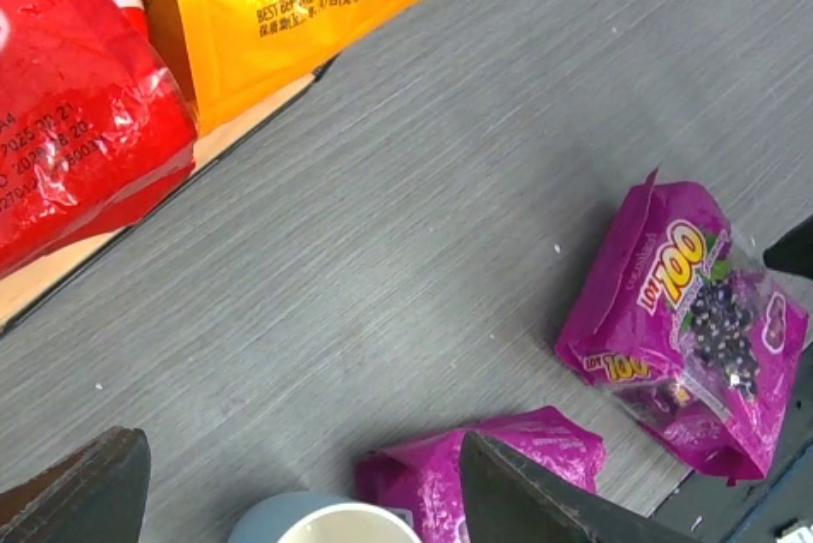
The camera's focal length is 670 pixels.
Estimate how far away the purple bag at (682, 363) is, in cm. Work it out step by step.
True span ≈ 13.4 cm
Endpoints: (650, 432), (738, 245)
Apparent span = sqrt((738 - 650)^2 + (432 - 245)^2) = 207 px
Depth = focal length * true span / apparent span = 670 * 13.4 / 207 = 43.4 cm
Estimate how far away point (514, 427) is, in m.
0.381
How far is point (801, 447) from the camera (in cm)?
51.6
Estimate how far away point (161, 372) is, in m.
0.360
